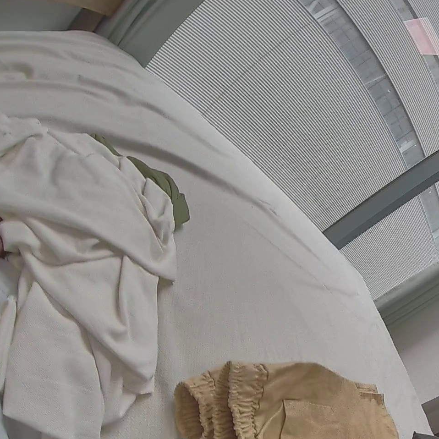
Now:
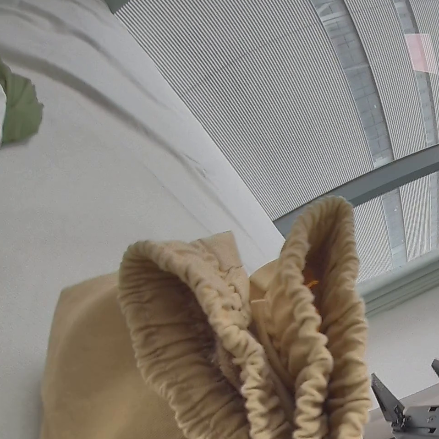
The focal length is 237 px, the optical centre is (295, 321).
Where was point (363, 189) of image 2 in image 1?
[401, 191]
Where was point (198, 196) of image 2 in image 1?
[282, 236]
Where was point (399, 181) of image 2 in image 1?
[434, 177]
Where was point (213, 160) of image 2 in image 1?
[274, 195]
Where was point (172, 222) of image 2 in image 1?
[278, 265]
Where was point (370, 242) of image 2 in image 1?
[415, 237]
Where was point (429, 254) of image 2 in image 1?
out of view
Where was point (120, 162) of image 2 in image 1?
[235, 226]
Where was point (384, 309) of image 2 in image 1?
[436, 299]
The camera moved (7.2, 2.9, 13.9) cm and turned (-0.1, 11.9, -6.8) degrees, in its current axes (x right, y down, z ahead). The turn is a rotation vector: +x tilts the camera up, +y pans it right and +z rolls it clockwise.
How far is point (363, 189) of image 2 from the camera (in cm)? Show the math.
Same point in image 1: (401, 191)
Lens distortion: too large to triangulate
Depth ≈ 119.4 cm
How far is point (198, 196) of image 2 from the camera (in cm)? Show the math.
Same point in image 1: (282, 236)
Lens distortion: too large to triangulate
Depth ≈ 43.7 cm
